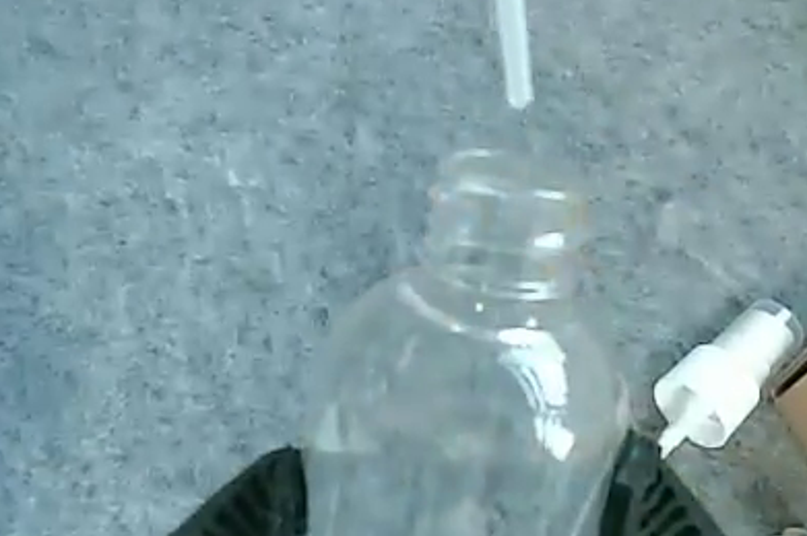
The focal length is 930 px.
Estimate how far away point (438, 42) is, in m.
0.30
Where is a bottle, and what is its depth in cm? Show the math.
Pixel: (467, 423)
Edges: (306, 462), (605, 488)
Size in the image = sqrt((605 - 306)**2 + (488 - 462)**2) = 300 px
Real size ~ 4.0 cm
Distance from the camera = focal length * real size / size in the image = 930 * 4.0 / 300 = 12.4 cm
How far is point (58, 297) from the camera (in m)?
0.25
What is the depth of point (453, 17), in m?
0.31
